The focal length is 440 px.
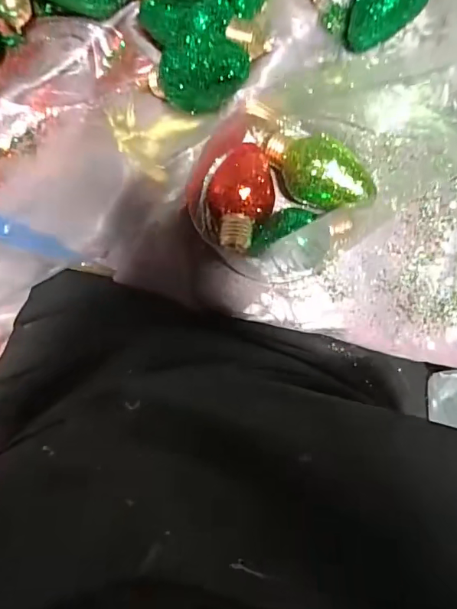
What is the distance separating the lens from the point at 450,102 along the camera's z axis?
38.7 cm

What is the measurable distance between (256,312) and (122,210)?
141 millimetres

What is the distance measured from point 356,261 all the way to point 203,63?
20.0 centimetres

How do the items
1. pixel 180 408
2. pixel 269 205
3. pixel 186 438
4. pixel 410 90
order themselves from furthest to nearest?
pixel 410 90 → pixel 269 205 → pixel 180 408 → pixel 186 438

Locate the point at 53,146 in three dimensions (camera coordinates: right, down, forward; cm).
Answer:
(-14.7, -13.2, 37.1)

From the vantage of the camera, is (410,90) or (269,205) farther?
(410,90)

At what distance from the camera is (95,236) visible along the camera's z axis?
368 millimetres

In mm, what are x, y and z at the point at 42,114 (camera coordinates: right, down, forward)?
(-154, -157, 368)

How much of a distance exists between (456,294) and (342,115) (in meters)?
0.185

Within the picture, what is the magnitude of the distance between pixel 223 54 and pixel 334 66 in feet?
0.421

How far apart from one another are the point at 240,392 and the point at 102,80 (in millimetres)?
291

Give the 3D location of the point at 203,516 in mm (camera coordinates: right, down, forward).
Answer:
(-9, 78, 161)

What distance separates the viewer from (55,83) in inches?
14.41

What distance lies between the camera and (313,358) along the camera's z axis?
387mm

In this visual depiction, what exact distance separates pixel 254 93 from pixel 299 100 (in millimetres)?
46

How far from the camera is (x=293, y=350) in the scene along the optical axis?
0.388m

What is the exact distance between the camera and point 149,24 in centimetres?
36.5

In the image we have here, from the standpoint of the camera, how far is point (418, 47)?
393 mm

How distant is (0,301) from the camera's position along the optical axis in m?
0.495

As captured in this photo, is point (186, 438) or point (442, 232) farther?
point (442, 232)

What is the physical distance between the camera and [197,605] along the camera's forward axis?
14.1 centimetres

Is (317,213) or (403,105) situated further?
(403,105)

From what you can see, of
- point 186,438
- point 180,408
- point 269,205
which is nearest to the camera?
point 186,438
